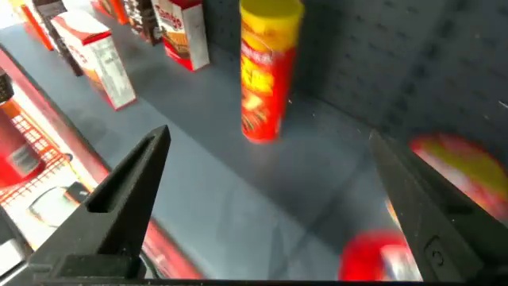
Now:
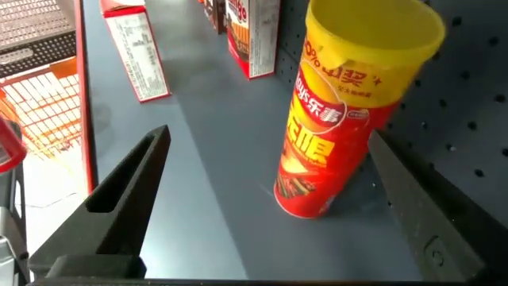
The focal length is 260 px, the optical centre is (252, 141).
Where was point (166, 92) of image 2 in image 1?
[134, 97]
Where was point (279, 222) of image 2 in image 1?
[254, 151]
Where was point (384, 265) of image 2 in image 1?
[322, 151]
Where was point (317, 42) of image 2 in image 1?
[249, 20]
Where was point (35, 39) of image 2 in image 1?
out of view
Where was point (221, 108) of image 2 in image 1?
[182, 97]
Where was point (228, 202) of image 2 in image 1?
[215, 151]
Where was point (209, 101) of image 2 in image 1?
[169, 95]
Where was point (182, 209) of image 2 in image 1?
[186, 166]
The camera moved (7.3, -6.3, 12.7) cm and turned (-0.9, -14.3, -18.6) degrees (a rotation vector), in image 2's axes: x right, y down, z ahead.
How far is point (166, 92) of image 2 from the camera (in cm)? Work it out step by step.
In image 1: (134, 97)
Lens distortion: small
Without the rotation = (134, 97) rotated by (0.9, 14.3, 18.6) degrees = (223, 73)
Parallax in x = 223 - 166 = 57 px
Pixels from centre = 223 - 252 = -29 px
Depth = (focal length × move right - pixels from centre × move ahead) / parallax = (260 × 7.3 - (-29) × 12.7) / 57 = (1898 - (-368.3)) / 57 = 2266.3 / 57 = 39.8 cm
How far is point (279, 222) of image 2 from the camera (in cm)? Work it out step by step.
In image 1: (254, 151)
Lens distortion: small
Without the rotation = (254, 151) rotated by (0.9, 14.3, 18.6) degrees = (316, 158)
Parallax in y = 158 - 222 = -64 px
Pixels from centre = 158 - 141 = 17 px
Depth = (focal length × move down - pixels from centre × move ahead) / parallax = (260 × (-6.3) - 17 × 12.7) / (-64) = (-1638 - 215.9) / (-64) = -1853.9 / (-64) = 29.0 cm
